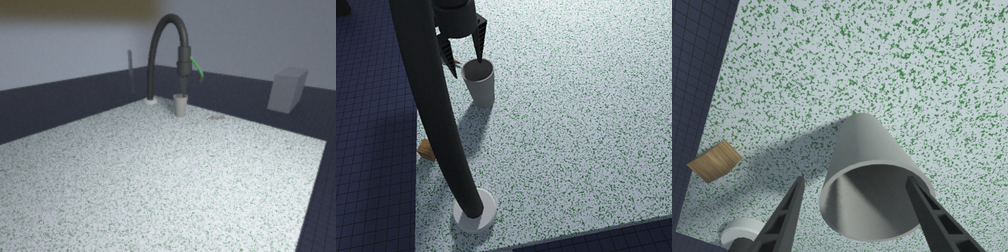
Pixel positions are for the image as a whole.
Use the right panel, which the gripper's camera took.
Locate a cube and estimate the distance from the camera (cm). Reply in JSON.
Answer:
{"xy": [715, 162], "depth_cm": 20.0}

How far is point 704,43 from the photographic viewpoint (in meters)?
0.79

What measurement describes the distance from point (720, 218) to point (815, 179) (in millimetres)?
204

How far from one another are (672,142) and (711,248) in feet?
3.80

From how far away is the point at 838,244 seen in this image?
31.9cm

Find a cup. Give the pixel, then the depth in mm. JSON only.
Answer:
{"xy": [869, 188], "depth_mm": 168}

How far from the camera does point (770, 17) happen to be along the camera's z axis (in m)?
0.16

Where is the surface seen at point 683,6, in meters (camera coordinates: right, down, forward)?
(-0.707, -0.538, 0.733)

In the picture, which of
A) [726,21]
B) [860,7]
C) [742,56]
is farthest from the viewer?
[726,21]

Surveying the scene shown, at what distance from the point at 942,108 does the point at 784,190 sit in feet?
0.84

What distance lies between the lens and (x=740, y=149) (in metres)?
0.23

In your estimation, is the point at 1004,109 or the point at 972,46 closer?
the point at 972,46

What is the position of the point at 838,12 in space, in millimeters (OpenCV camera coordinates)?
(-1, -113, 161)

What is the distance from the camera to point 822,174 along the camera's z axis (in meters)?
0.25

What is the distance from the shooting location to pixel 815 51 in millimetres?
176

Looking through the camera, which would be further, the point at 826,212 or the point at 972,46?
the point at 972,46

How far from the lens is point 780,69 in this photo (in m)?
0.18

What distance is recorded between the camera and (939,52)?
17.3 cm

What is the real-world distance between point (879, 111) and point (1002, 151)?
18.1 cm
